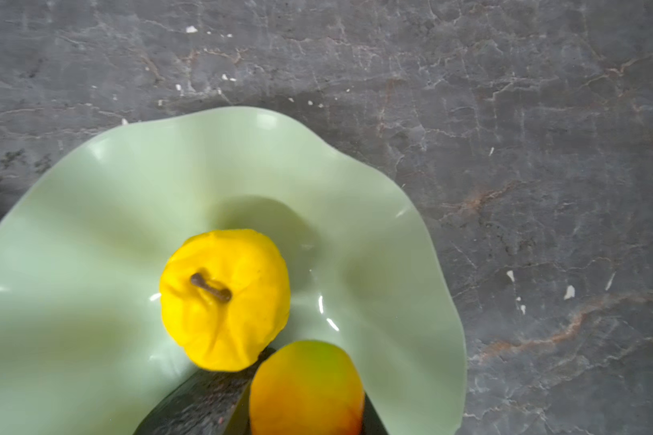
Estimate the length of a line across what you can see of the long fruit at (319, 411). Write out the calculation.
True size ≈ 3.1 cm
Edges: (248, 411), (363, 411)
Size in the image = 363 - 248 = 115 px
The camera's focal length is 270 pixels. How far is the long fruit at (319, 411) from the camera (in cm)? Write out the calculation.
Depth = focal length · true size / size in the image = 270 · 3.1 / 115 = 7.3 cm
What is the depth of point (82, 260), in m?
0.132
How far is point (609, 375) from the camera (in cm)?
20.1
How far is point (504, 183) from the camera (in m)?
0.197
